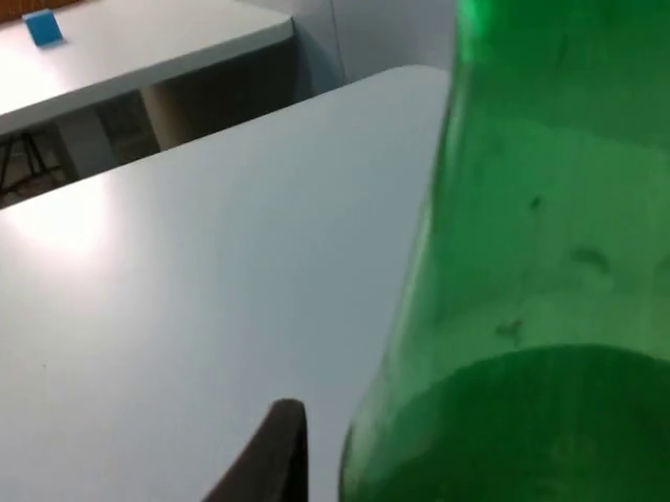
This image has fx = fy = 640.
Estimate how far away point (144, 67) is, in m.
0.901
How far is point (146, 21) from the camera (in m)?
1.155
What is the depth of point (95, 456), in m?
0.321
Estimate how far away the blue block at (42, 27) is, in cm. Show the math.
Physical size ~ 5.1 cm
Endpoints: (30, 32), (57, 22)
Apparent size = sqrt((57 - 30)**2 + (32 - 22)**2) = 29 px
Depth = focal length * physical size / apparent size = 640 * 5.1 / 29 = 112.6 cm
